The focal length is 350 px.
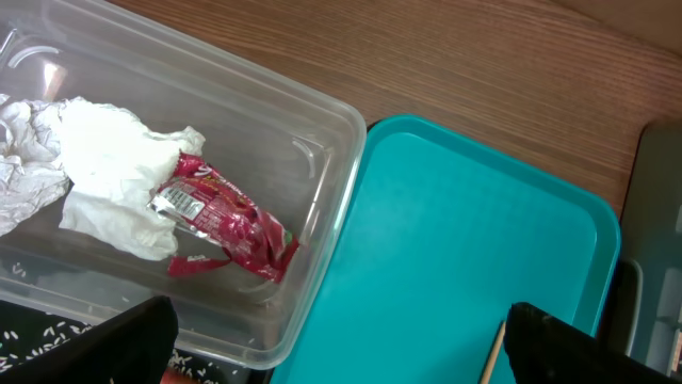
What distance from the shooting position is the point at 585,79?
0.388 meters

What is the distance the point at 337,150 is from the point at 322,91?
62mm

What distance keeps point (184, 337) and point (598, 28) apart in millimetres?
514

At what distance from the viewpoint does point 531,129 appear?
1.228ft

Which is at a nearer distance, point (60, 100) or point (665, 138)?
point (60, 100)

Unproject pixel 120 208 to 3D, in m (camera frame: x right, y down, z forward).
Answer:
(-0.175, 0.012, 0.272)

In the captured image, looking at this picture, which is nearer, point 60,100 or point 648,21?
point 60,100

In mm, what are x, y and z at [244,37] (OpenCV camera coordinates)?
(-93, -148, 330)

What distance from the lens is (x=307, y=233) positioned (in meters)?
0.326

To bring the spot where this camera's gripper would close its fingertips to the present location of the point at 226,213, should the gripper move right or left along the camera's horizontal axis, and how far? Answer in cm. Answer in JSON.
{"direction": "left", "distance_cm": 8.5}

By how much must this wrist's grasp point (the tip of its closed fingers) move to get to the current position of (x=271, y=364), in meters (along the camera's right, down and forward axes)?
(-0.044, 0.076, 0.125)

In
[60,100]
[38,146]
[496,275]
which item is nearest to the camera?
[38,146]

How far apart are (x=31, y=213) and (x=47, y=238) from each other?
35 mm

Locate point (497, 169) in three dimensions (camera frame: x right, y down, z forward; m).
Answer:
(0.162, -0.025, 0.361)

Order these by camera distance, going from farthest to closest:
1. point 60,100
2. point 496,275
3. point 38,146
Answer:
1. point 496,275
2. point 60,100
3. point 38,146

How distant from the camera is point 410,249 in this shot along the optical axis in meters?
0.345

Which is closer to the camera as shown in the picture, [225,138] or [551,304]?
[225,138]

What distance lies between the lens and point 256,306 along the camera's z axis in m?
0.317

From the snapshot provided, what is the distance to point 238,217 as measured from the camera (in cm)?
26.3

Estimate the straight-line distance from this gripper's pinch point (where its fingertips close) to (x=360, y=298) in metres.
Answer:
0.249

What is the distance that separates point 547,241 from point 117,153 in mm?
414

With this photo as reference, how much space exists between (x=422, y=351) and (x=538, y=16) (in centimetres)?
38.2

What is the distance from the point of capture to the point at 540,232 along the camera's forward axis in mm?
369

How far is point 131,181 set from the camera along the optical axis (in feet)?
0.849

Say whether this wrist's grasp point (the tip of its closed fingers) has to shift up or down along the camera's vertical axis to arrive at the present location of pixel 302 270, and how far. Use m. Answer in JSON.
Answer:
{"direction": "down", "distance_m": 0.038}

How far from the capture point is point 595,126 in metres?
0.388

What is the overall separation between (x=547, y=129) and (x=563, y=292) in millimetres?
178
